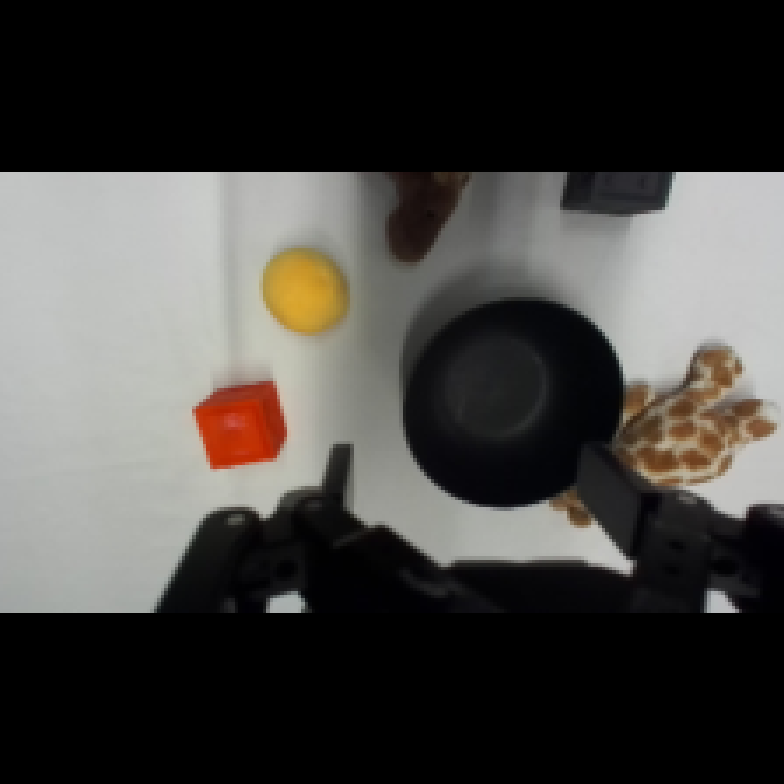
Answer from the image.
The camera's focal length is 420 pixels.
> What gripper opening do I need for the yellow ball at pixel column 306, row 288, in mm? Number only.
62
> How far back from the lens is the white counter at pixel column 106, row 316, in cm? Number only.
37
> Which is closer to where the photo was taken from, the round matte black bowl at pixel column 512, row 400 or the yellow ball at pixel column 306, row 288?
yellow ball
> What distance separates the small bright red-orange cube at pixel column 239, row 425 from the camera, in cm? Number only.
34
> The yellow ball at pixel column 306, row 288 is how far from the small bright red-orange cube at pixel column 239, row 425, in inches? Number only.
5
